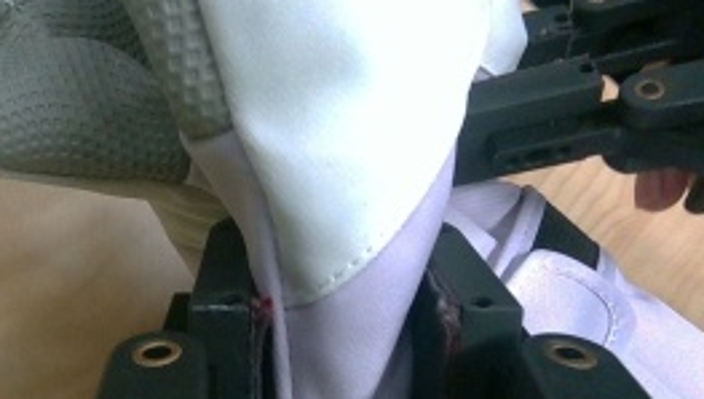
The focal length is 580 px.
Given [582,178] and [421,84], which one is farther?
[582,178]

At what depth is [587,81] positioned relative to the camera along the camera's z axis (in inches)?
4.88

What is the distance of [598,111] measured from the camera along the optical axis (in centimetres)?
12.9

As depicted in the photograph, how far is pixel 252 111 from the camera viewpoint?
0.069 metres

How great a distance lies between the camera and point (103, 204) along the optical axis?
196mm

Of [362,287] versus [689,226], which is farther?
[689,226]

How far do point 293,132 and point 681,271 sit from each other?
1.037ft

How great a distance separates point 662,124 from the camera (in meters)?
0.120

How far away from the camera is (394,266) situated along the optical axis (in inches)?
3.24

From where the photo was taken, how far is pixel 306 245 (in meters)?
0.075

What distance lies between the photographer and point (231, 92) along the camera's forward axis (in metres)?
0.068

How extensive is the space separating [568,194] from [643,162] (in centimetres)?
20.0

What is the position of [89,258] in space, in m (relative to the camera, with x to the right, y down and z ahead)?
(-0.087, 0.019, 0.183)

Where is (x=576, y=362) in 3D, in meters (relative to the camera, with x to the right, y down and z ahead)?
(0.026, 0.019, 0.071)

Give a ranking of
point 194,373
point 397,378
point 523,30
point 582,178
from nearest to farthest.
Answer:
1. point 194,373
2. point 397,378
3. point 523,30
4. point 582,178

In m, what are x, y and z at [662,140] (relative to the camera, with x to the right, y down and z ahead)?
(0.059, -0.011, 0.121)

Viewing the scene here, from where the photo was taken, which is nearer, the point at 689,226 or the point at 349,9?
the point at 349,9

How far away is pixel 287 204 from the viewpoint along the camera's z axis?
0.073 meters

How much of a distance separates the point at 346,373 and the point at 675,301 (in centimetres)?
28.3

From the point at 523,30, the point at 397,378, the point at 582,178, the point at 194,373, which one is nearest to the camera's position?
the point at 194,373

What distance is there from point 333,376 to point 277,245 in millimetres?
21

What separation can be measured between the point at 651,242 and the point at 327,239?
301 mm
